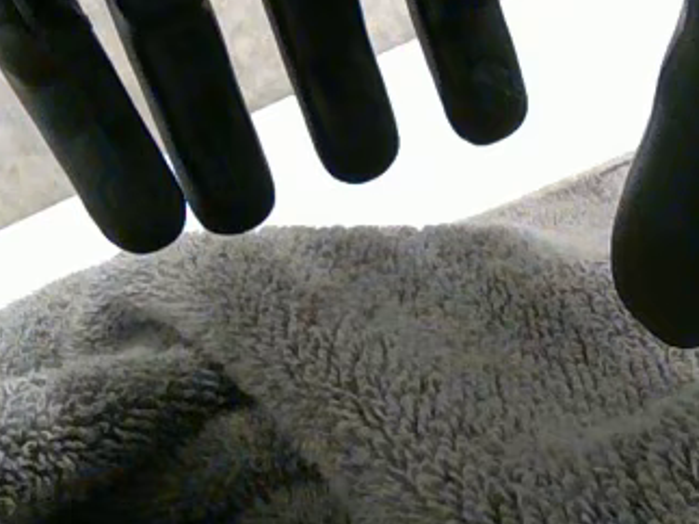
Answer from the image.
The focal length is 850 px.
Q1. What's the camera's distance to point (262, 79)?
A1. I'd estimate 0.732 m.

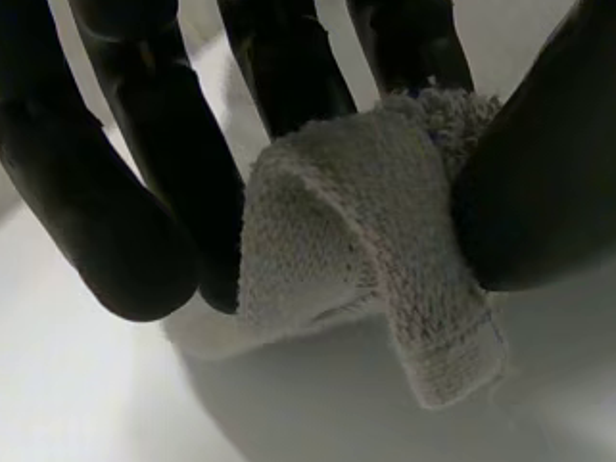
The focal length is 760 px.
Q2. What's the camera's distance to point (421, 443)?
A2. I'd estimate 0.181 m.

